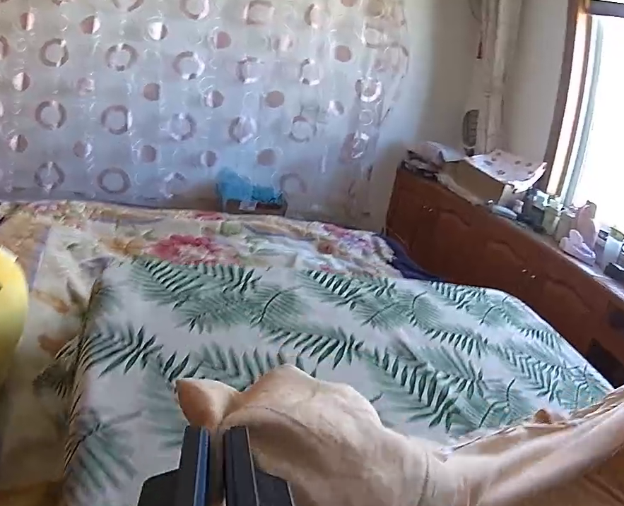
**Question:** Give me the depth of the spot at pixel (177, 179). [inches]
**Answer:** 82.2 inches

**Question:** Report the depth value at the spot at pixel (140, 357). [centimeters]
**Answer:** 32.6 centimeters

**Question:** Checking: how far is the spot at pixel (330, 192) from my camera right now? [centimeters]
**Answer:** 240.5 centimeters

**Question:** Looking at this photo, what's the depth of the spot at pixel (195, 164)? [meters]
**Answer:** 2.099 meters

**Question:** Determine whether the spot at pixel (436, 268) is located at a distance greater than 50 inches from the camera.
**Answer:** yes

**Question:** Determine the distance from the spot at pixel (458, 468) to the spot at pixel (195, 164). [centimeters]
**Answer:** 212.2 centimeters

